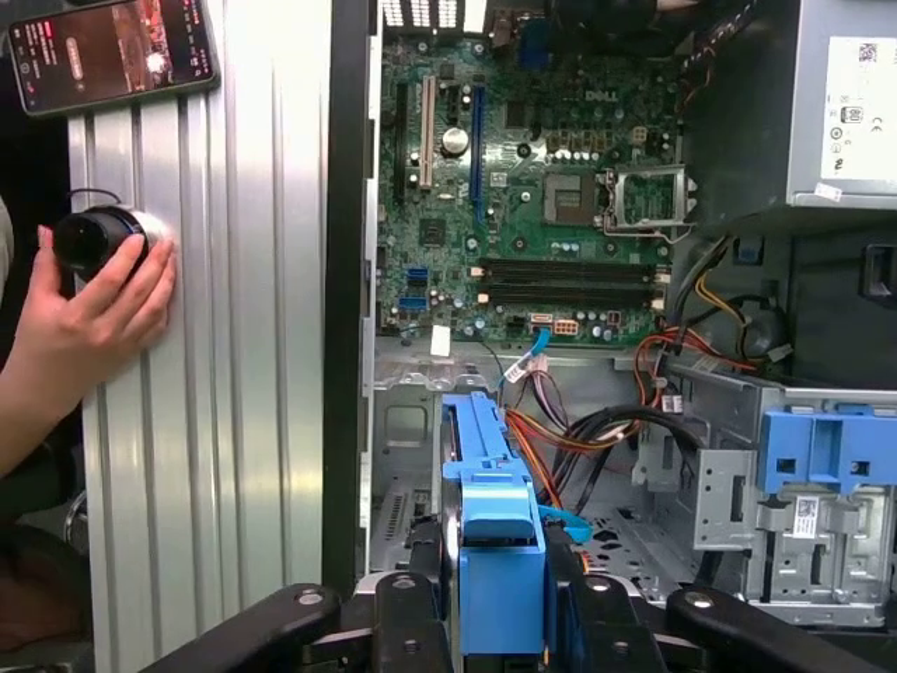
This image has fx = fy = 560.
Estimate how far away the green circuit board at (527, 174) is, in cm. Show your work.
Real size: about 22.1 cm
Edges: (521, 342), (531, 70)
Apparent size = sqrt((531 - 521)^2 + (342 - 70)^2) = 272 px
Depth = focal length * real size / apparent size = 560 * 22.1 / 272 = 45.5 cm
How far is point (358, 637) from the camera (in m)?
0.101
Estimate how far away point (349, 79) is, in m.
0.294
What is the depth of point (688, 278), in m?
0.453
